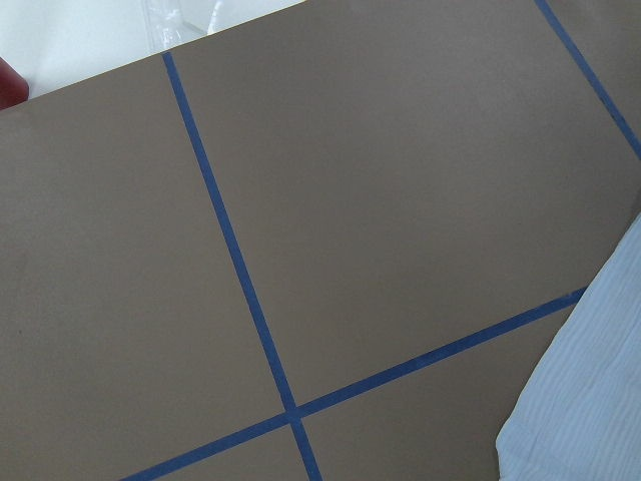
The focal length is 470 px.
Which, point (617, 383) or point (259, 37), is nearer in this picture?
point (617, 383)

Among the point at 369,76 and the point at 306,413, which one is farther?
the point at 369,76

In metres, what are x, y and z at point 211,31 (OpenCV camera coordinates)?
(-0.143, -0.277, 0.609)

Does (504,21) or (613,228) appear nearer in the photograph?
(613,228)

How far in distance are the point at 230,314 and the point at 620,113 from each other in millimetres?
431

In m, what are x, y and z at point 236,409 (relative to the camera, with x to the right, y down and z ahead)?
(-0.073, 0.143, 0.402)

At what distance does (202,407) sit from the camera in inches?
15.90

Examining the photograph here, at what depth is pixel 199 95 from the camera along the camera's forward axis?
1.613 ft

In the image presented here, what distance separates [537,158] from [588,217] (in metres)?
0.073

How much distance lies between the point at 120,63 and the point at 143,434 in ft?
1.509

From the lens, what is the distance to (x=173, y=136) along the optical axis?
480mm

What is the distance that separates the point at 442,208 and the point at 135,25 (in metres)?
0.476

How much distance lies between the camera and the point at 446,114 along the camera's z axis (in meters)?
0.473

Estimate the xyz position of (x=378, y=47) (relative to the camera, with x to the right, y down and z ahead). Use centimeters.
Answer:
(6.1, -21.0, 49.9)

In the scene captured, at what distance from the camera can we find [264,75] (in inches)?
19.49

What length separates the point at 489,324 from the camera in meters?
0.413

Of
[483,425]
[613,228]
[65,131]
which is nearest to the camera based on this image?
[483,425]

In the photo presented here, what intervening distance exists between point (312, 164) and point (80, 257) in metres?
0.242

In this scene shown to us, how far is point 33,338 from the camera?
42.7 cm

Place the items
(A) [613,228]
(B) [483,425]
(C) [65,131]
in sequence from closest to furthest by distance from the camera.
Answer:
(B) [483,425]
(A) [613,228]
(C) [65,131]

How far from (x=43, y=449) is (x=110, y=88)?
1.175ft

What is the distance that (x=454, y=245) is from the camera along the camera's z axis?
1.426 ft

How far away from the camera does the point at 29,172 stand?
1.559 ft
